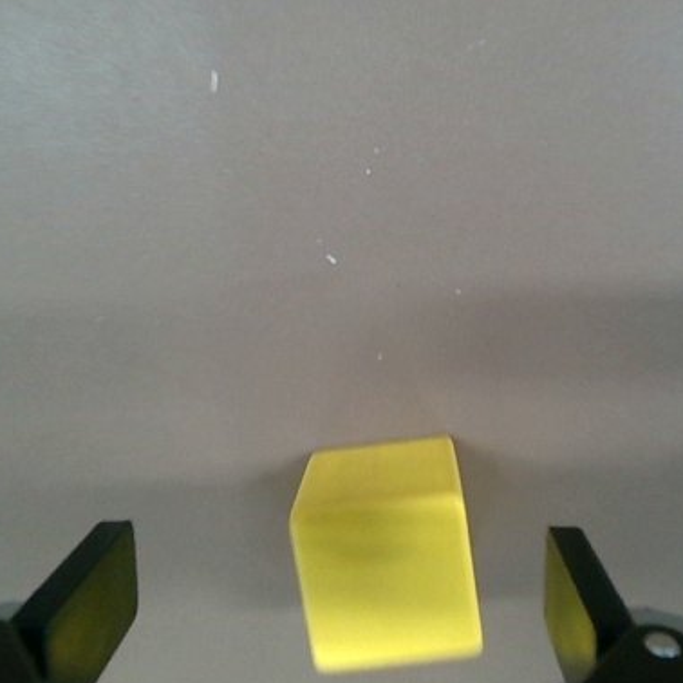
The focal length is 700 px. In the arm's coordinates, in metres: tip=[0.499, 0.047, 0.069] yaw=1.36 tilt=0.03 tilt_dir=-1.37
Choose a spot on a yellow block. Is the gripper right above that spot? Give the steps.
Yellow block: pixel (378, 523)
Where the gripper would land: (359, 474)
Error right in the image ≈ 0.007 m
Error up in the image ≈ -0.007 m
Image right, in the arm's axes = (cos(yaw), sin(yaw)) = (cos(1.36), sin(1.36)) = (0.209, 0.978)
Image up, in the arm's axes = (-sin(yaw), cos(yaw)) = (-0.978, 0.209)
Move = error right × image right + error up × image up = 0.007 × (0.209, 0.978) + (-0.007) × (-0.978, 0.209) = (0.008, 0.005) m
New position = tip + move = (0.499, 0.047) + (0.008, 0.005) = (0.507, 0.052) m
Length of the move = √(0.008² + 0.005²) = 0.009 m
Lined up (within 0.02 m)? 0.009 < 0.02, so yes
